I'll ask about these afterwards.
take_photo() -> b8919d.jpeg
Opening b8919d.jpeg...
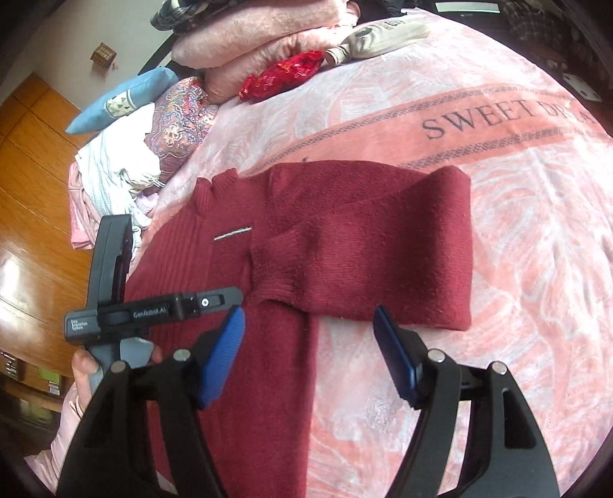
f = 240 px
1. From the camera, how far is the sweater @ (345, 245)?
20.8 cm
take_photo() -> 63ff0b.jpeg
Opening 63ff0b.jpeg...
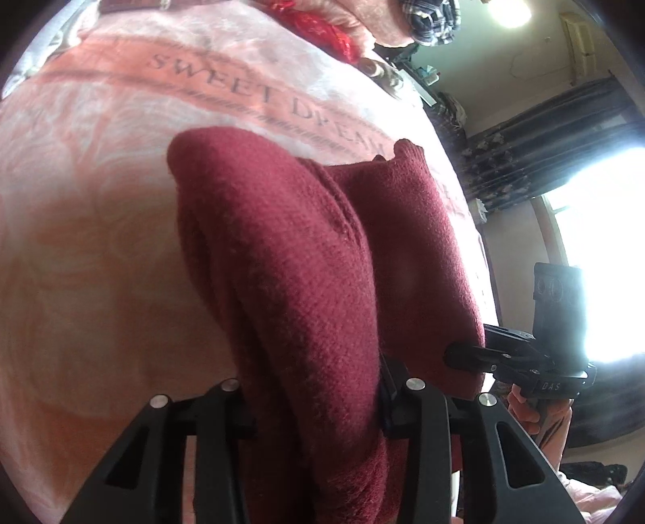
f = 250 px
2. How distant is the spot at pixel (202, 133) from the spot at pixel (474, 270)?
65.9 cm
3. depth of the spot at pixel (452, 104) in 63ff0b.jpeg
151.6 cm
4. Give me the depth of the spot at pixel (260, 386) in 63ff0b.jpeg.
7.1 cm
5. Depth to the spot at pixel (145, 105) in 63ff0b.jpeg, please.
15.1 cm
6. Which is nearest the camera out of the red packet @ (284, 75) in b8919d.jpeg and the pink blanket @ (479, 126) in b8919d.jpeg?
the pink blanket
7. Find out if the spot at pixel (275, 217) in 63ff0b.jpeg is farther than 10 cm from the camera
nope
